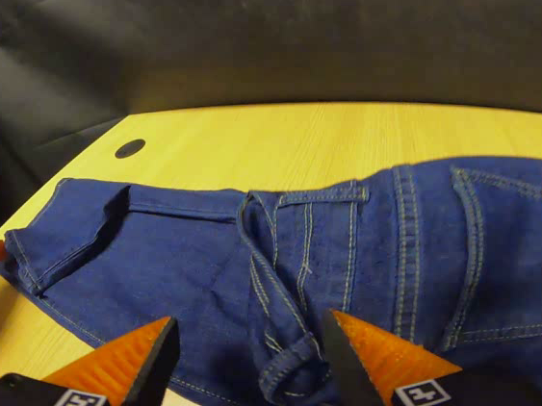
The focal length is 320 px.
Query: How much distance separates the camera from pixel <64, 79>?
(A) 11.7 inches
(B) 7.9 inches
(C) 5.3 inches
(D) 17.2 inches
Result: (D)
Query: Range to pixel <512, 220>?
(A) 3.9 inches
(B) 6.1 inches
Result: (B)
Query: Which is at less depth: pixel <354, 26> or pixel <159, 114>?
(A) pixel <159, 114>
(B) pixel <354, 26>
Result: (B)
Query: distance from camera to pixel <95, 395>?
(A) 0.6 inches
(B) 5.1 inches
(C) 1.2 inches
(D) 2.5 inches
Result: (D)
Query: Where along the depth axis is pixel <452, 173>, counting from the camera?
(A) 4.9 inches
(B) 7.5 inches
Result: (B)
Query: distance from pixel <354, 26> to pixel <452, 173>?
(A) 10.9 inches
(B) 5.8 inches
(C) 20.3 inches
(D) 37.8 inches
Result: (A)
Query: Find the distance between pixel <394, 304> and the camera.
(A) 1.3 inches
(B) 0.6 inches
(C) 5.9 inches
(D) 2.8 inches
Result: (C)
